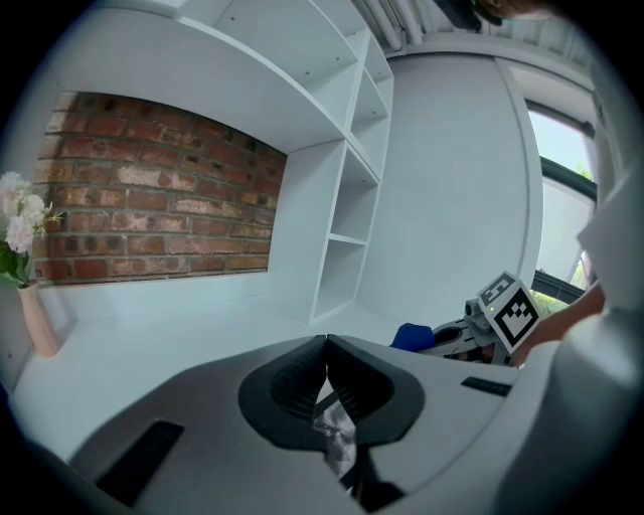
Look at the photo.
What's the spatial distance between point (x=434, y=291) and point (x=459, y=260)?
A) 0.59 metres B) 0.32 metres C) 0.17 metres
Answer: C)
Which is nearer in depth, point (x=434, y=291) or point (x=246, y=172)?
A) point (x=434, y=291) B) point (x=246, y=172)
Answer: B)
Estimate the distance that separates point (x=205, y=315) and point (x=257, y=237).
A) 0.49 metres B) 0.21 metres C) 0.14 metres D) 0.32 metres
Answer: D)
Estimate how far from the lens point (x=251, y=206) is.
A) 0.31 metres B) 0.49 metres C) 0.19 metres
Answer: B)
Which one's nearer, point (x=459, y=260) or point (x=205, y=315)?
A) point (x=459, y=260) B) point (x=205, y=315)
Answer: B)
